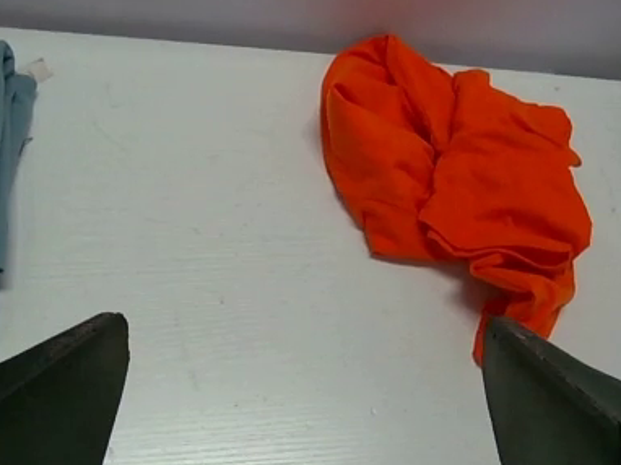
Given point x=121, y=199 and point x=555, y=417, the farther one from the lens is point x=121, y=199.
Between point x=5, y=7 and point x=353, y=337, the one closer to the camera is point x=353, y=337.
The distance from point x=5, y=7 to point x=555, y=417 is 0.555 m.
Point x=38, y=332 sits 0.397 m from the camera.
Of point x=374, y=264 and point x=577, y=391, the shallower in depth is point x=577, y=391.
